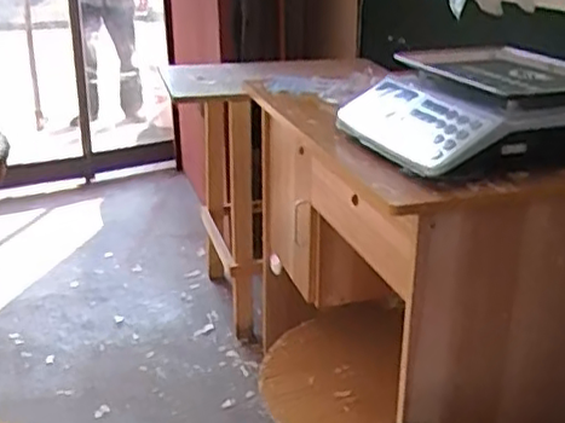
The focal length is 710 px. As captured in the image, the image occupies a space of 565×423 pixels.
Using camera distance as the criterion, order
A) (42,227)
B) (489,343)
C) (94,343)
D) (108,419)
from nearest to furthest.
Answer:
(489,343) → (108,419) → (94,343) → (42,227)

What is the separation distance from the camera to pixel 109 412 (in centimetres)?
169.5

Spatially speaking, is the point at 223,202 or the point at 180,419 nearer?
the point at 180,419

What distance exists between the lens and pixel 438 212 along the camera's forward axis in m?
0.894

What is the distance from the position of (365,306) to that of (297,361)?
190mm

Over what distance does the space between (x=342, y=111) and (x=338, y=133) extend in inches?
1.36

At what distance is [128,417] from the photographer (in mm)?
1664

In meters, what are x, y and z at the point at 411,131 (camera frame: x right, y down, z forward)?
(0.186, -0.116, 1.015)

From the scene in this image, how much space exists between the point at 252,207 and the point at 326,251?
0.516 metres

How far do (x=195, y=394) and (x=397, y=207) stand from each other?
1050 millimetres

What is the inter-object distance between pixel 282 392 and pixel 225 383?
0.354 m

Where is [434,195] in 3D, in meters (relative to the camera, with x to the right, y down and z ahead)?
(0.195, -0.021, 0.901)

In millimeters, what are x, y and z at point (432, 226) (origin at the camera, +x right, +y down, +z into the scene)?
(192, 19, 903)

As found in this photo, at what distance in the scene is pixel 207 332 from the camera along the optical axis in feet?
6.421

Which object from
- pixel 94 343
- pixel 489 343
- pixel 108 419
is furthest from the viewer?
pixel 94 343

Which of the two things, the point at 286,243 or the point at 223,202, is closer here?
the point at 286,243

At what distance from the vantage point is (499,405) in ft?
3.573

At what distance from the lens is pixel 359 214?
131.2cm

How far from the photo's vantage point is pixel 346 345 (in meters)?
1.509

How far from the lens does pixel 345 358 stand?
4.869 feet

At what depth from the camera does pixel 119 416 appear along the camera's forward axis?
66.21 inches

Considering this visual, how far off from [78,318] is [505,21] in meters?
1.465

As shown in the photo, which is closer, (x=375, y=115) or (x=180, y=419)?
(x=375, y=115)
